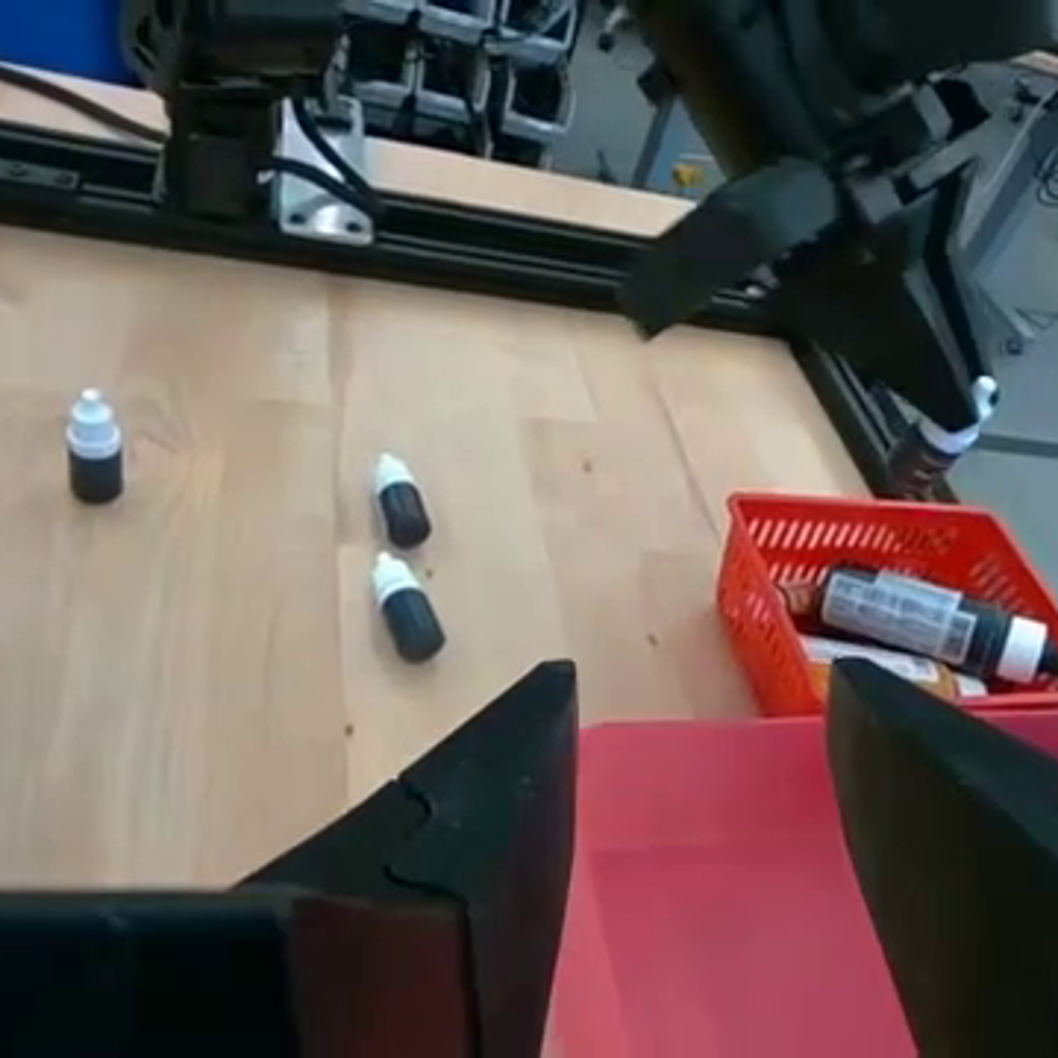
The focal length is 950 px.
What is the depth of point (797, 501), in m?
0.42
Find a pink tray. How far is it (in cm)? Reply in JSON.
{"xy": [724, 959], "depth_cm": 32.2}
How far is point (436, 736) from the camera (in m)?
0.35
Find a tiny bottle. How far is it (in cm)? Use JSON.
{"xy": [95, 459], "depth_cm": 36.3}
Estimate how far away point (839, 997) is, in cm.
32.6
